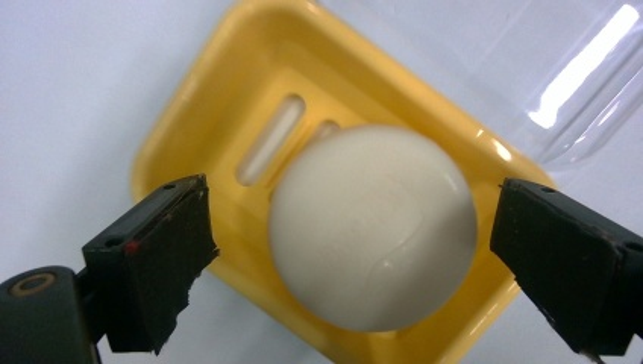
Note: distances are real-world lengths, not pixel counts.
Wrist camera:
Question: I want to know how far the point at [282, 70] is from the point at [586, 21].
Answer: ~12.2 centimetres

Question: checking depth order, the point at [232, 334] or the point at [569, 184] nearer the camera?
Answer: The point at [569, 184] is closer to the camera.

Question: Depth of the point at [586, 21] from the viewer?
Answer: Close to 12.8 centimetres.

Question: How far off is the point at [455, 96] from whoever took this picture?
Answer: Roughly 13.6 centimetres.

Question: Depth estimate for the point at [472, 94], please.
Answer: 13.5 centimetres.

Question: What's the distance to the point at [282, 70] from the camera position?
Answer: The camera is 14.0 centimetres from the point at [282, 70].

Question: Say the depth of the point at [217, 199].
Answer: About 15.0 centimetres from the camera.

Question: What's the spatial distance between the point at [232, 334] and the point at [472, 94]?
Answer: Around 15.5 centimetres, point to point.

